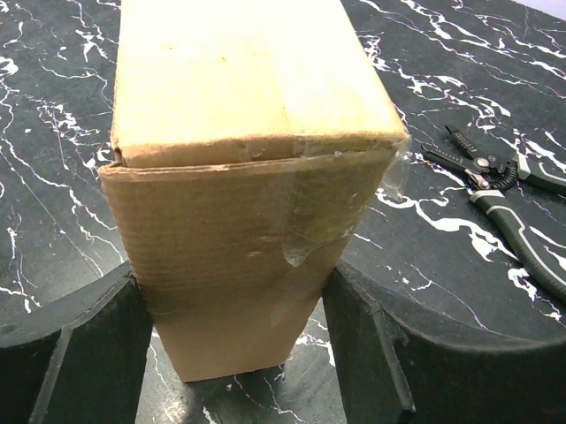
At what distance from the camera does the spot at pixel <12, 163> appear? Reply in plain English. The estimated depth of the spot at pixel <12, 163> from the camera is 11.4 inches.
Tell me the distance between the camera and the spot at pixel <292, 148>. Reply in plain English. The camera sees the spot at pixel <292, 148> at a depth of 3.0 inches.
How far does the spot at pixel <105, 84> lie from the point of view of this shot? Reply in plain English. The spot at pixel <105, 84> appears at a camera distance of 14.0 inches.
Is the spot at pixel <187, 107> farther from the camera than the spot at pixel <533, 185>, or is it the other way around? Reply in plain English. Comparing the spot at pixel <533, 185> and the spot at pixel <187, 107>, the more distant object is the spot at pixel <533, 185>.
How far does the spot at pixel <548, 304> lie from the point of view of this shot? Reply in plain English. The camera sees the spot at pixel <548, 304> at a depth of 10.6 inches.
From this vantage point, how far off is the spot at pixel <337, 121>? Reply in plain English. From the viewpoint of this photo, the spot at pixel <337, 121> is 3.0 inches away.
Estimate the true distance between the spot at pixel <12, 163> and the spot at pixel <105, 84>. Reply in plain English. Between the spot at pixel <12, 163> and the spot at pixel <105, 84>, the distance is 4.6 inches.
